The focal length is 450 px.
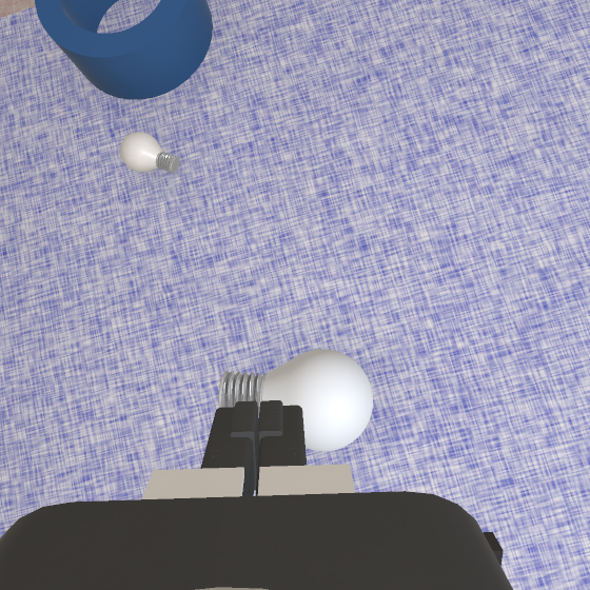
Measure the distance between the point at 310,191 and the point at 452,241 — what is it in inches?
4.05

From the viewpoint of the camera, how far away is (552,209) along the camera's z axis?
30.1 centimetres

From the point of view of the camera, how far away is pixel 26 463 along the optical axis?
30.9cm

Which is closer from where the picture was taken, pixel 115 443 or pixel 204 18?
pixel 115 443

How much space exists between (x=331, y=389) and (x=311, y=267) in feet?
0.32

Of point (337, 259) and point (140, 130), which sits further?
point (140, 130)

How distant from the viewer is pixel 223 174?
0.33 metres

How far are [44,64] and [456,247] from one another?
13.51 inches

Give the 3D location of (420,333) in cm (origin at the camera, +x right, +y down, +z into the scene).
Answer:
(8.2, 2.5, 29.7)

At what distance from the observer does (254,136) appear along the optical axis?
1.083ft

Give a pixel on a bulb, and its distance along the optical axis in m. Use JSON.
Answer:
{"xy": [313, 388], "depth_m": 0.242}

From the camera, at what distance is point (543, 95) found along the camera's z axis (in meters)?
0.31

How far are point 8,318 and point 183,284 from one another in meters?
0.13

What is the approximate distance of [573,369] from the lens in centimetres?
28.5

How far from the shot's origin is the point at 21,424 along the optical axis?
31.4 centimetres

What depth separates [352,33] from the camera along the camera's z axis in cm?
33.5

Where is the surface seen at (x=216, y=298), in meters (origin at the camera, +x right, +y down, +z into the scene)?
(-0.054, 0.003, 0.314)

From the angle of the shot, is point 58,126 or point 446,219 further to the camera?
point 58,126
